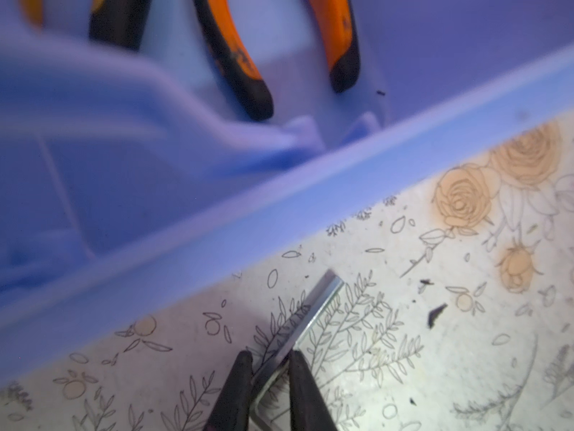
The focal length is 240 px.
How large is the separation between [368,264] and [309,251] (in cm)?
2.7

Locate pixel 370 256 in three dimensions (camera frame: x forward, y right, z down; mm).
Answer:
(107, 36, 17)

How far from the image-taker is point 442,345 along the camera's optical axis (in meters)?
0.11

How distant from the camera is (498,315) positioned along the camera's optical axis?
0.374 ft

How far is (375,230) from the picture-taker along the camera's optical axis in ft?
0.36

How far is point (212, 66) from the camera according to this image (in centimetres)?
9.8

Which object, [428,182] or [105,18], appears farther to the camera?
[428,182]

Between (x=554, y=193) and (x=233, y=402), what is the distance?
0.16m

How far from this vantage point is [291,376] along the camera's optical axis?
8.1 cm

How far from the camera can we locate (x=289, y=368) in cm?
8.8

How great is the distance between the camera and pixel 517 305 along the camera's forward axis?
11.6 cm

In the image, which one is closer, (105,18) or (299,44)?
(105,18)

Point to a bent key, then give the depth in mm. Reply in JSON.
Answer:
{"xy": [313, 305], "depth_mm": 102}

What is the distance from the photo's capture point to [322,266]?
104 mm

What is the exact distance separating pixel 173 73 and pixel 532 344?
192mm

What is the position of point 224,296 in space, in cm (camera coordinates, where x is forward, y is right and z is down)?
(9.7, -2.6, 3.1)

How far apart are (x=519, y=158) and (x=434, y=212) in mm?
50
